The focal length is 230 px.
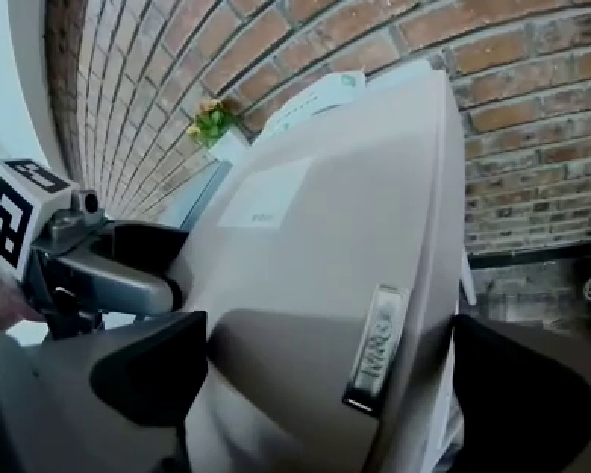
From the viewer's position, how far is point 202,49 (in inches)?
13.28

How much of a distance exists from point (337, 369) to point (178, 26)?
1.766 feet

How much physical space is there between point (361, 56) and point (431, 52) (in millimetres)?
103

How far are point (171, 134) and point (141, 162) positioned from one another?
1.150 ft

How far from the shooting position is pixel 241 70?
35.9cm

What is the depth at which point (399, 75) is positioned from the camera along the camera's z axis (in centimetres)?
24.6

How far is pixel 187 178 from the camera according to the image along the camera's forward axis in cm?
80.4

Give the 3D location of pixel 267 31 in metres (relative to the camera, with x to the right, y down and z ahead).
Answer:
(-0.055, -0.317, 0.279)

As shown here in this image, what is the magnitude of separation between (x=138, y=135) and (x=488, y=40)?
3.053 ft

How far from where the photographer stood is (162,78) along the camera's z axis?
0.424 metres

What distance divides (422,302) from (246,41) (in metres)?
0.437

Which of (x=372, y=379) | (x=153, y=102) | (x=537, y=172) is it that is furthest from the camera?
(x=153, y=102)

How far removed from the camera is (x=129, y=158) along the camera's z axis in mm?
839

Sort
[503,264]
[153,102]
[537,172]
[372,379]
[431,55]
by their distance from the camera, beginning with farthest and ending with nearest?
[503,264] → [153,102] → [537,172] → [431,55] → [372,379]

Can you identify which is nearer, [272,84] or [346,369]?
[346,369]

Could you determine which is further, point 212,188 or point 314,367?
point 212,188

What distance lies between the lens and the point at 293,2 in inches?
8.98

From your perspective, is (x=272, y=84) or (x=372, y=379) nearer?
(x=372, y=379)

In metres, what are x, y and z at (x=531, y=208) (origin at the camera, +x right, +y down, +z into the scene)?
(0.561, -0.051, 0.380)

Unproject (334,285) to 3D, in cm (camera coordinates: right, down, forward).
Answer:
(1.7, 2.2, 10.0)

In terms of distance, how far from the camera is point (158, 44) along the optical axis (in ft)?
1.139

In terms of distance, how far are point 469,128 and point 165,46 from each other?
60.2cm

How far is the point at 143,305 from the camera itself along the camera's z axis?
140 mm
